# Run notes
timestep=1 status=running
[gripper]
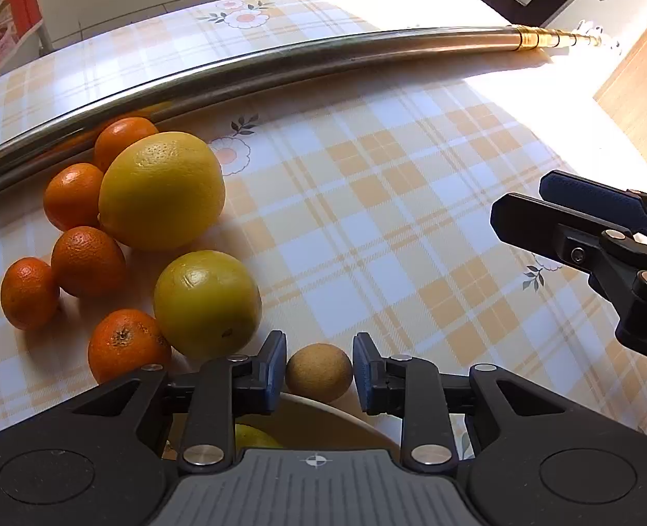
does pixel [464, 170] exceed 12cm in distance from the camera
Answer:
yes
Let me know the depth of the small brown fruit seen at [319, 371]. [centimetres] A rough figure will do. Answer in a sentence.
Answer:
The small brown fruit seen at [319, 371] sits about 15cm away.
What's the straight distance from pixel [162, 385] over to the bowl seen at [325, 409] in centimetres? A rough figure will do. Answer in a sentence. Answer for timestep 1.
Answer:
I get 8cm.
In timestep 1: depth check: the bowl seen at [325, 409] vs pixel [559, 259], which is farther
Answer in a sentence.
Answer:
I'd go with the bowl seen at [325, 409].
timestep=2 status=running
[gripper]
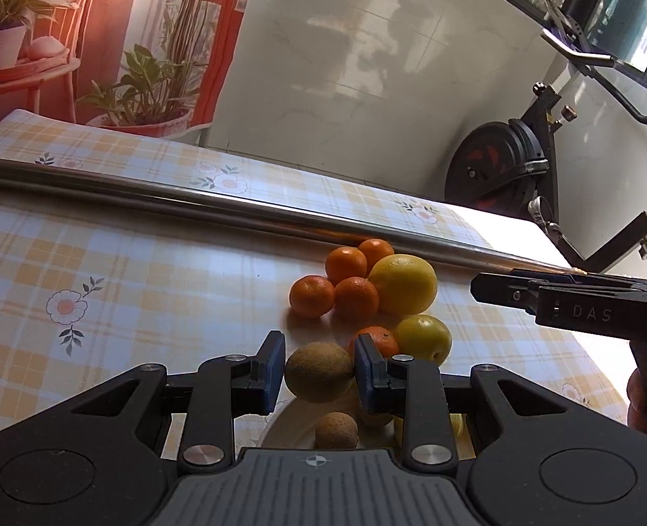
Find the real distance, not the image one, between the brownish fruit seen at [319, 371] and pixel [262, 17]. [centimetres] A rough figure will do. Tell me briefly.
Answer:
About 131cm, straight-line.
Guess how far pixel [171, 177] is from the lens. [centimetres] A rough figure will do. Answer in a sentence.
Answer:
The camera is 38cm from pixel [171, 177].
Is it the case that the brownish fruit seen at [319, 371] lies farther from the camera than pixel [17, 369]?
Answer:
no
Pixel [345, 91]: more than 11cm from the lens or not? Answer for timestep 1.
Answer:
yes
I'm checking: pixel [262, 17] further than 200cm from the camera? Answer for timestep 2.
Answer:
no
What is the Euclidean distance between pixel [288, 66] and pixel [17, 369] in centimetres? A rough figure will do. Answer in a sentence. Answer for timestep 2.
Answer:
I get 132cm.
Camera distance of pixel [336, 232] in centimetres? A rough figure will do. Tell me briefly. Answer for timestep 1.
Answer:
Roughly 21cm from the viewpoint.
